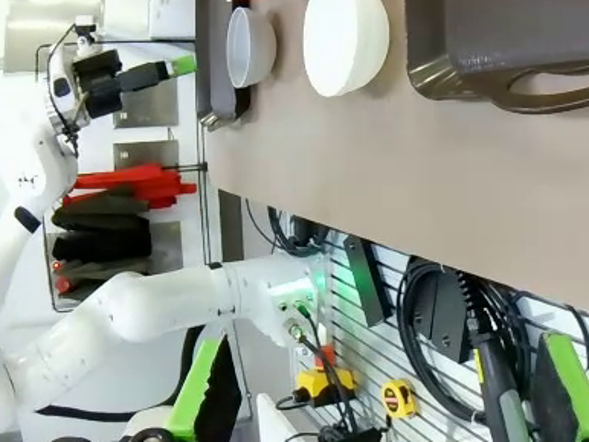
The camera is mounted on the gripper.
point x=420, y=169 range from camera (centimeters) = 46
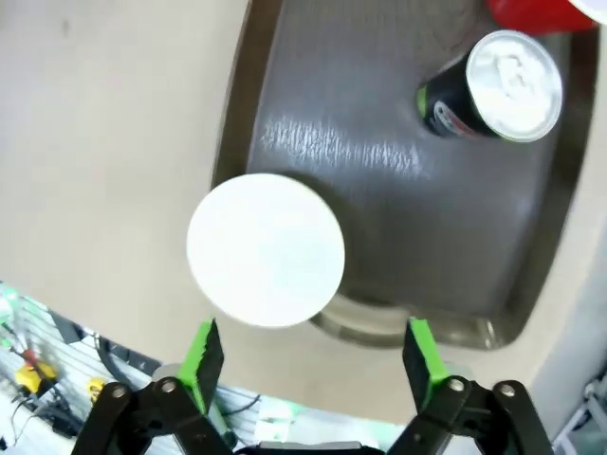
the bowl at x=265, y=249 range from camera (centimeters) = 24
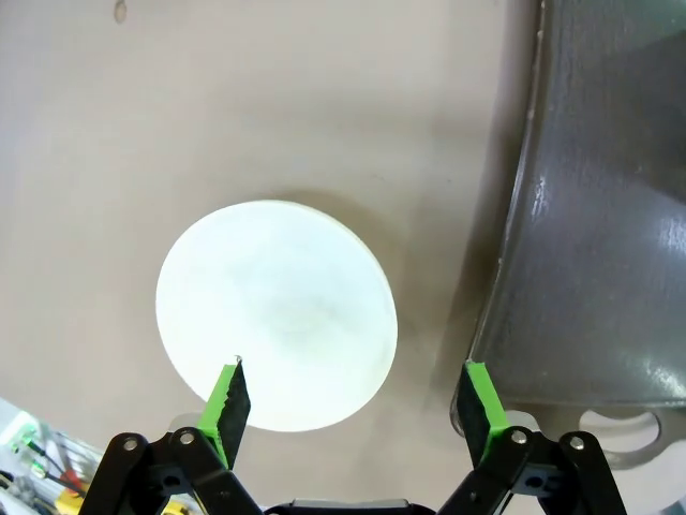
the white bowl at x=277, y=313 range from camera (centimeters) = 17
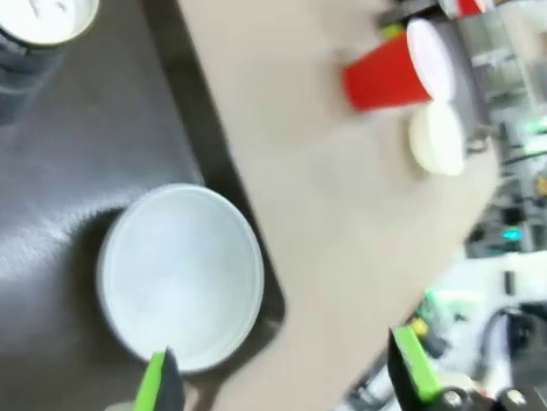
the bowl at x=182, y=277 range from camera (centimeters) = 27
